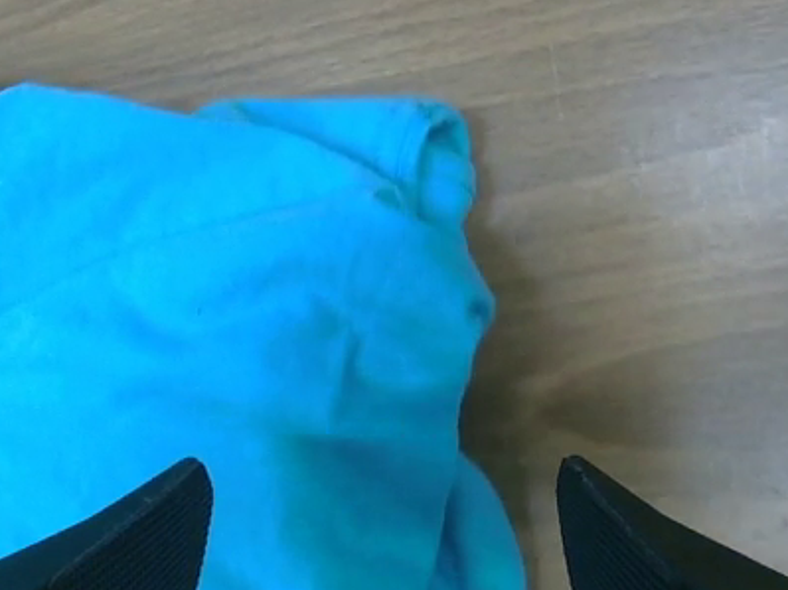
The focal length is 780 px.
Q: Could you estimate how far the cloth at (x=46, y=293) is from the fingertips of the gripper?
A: 0.100 metres
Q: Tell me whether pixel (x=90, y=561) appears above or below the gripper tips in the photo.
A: below
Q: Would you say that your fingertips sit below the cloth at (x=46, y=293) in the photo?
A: yes
